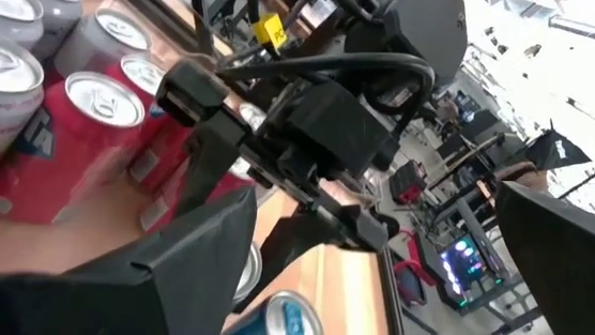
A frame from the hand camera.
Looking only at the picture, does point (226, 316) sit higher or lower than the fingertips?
Lower
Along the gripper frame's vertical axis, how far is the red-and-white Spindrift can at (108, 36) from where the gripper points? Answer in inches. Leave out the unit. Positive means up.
1.4
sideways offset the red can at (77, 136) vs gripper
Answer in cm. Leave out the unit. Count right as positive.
-19.3
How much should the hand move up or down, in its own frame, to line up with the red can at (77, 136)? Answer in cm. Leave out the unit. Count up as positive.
-2.5
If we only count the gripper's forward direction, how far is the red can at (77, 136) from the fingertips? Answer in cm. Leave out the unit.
12.8
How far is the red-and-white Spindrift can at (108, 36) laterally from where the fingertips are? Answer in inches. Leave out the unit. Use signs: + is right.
-8.9
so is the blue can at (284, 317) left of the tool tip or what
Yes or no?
Yes
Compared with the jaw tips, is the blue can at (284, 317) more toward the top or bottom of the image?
Bottom
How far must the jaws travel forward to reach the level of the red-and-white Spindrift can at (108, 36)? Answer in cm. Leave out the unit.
23.5
